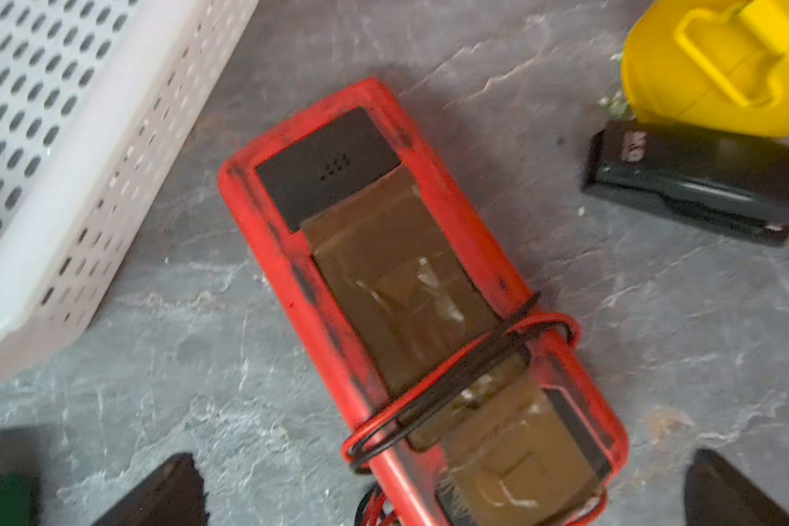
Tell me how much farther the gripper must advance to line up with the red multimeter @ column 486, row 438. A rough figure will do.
68 mm
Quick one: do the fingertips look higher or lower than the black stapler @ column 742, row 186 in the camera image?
lower
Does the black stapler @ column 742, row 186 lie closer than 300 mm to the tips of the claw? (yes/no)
yes
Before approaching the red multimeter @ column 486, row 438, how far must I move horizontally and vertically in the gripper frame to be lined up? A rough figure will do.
18 mm right, 71 mm down
